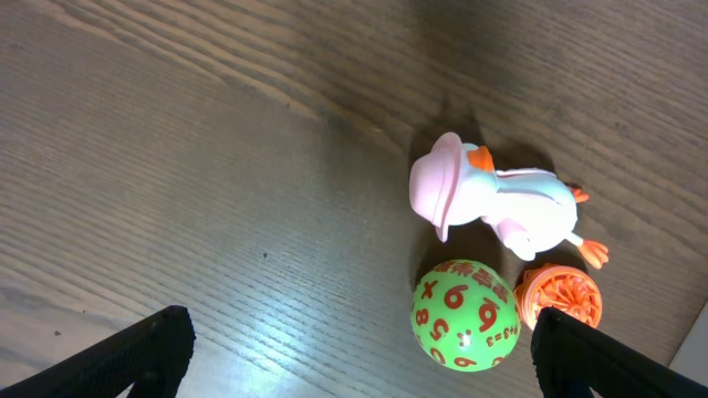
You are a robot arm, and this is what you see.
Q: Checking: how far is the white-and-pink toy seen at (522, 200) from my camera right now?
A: 216 millimetres
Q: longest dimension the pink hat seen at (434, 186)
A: 56 millimetres
